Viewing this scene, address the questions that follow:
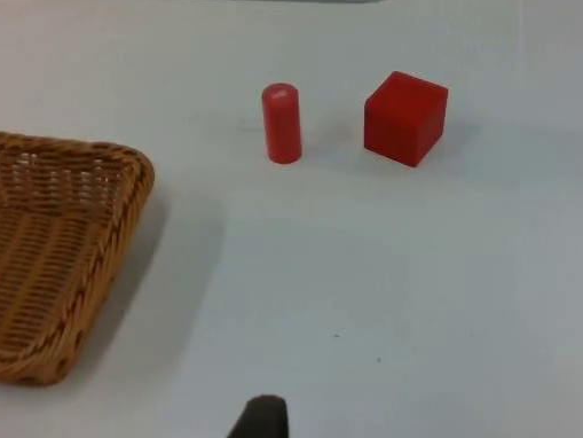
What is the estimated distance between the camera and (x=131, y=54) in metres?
0.702

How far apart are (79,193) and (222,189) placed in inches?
4.23

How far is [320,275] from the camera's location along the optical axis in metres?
0.492

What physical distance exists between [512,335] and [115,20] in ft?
1.723

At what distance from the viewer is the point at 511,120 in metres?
0.593

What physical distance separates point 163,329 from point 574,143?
358 millimetres

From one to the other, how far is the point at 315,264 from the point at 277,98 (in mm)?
132

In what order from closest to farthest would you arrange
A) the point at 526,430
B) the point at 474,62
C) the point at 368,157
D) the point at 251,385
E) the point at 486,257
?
the point at 526,430
the point at 251,385
the point at 486,257
the point at 368,157
the point at 474,62

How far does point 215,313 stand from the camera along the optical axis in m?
0.476

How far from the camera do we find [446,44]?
0.677m

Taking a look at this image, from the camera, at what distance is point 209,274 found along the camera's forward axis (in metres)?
0.501

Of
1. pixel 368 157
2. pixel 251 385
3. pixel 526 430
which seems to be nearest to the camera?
pixel 526 430

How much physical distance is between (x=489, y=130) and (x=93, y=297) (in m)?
0.350

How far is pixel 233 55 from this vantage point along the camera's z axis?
2.265ft

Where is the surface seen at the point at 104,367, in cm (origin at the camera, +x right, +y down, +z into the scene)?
(-12.0, 9.6, 45.3)

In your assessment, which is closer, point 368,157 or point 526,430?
point 526,430

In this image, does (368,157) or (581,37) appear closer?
(368,157)

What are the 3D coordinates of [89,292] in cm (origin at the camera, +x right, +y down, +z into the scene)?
(-12.0, 4.4, 42.0)

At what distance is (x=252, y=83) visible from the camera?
25.88 inches

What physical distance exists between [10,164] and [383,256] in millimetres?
284

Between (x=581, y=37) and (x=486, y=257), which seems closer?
(x=486, y=257)

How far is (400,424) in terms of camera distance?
0.408 meters

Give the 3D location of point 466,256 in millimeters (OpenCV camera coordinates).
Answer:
(125, 27, 495)
